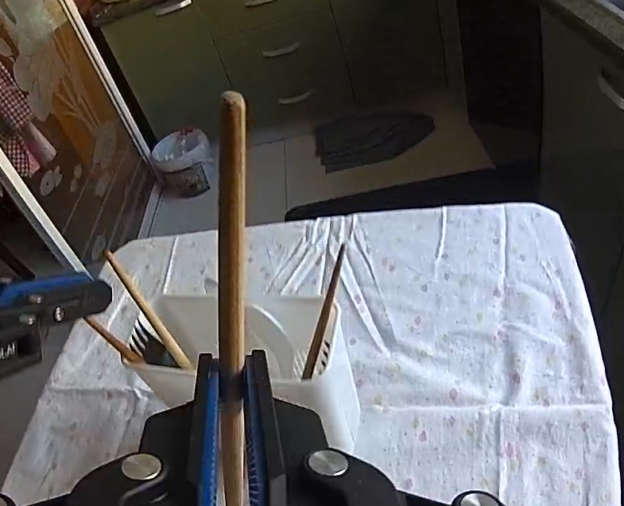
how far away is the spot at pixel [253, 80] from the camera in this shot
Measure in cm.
About 190.3 centimeters.
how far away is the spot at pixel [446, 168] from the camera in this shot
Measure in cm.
About 172.6 centimeters.
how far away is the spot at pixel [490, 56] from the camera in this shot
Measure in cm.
About 128.2 centimeters.
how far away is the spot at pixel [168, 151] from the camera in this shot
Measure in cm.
About 198.7 centimeters.
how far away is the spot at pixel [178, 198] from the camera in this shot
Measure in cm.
About 200.3 centimeters.
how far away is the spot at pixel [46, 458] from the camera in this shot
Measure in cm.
About 43.6 centimeters.
